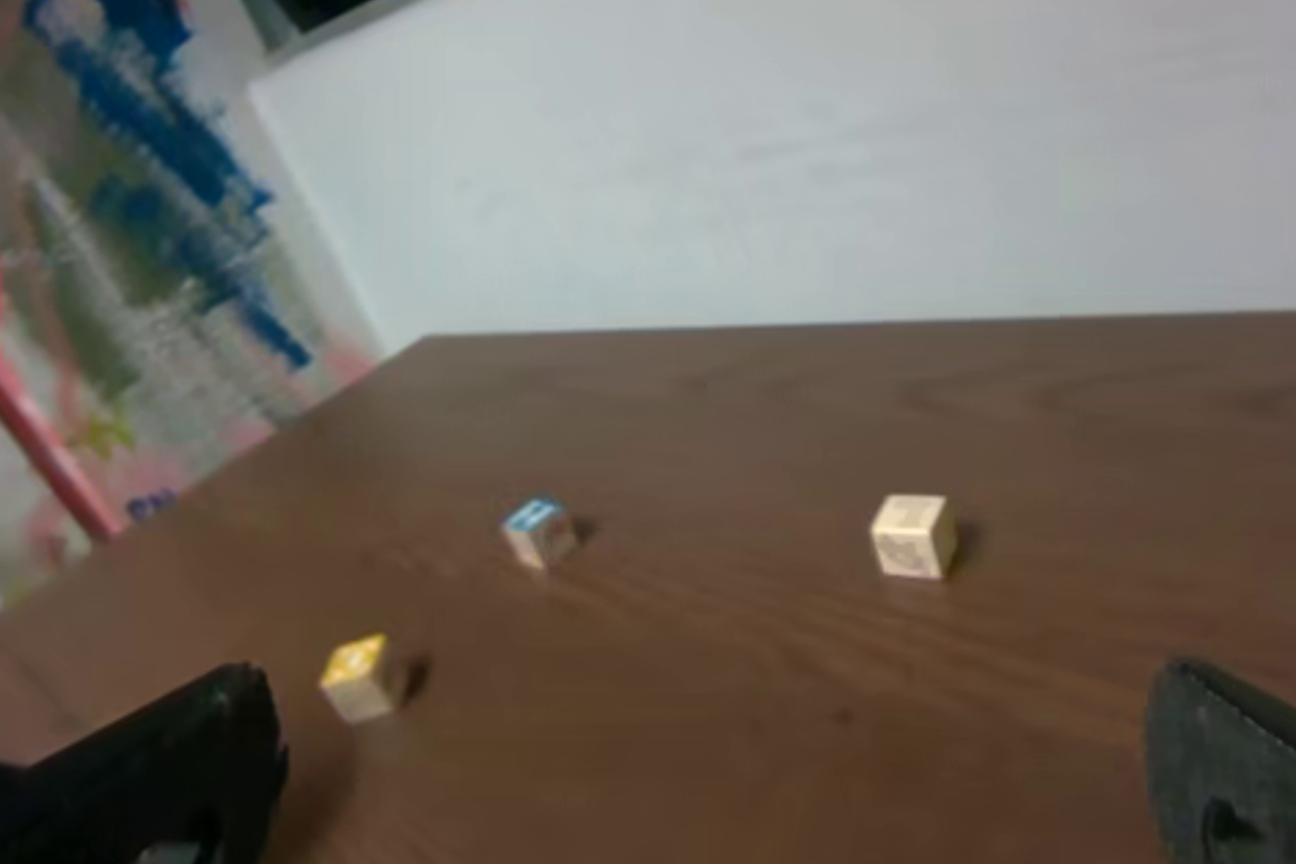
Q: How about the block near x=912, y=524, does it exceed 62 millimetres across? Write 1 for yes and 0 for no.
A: 0
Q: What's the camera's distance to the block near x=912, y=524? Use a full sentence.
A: In this image, the depth of the block near x=912, y=524 is roughly 0.43 metres.
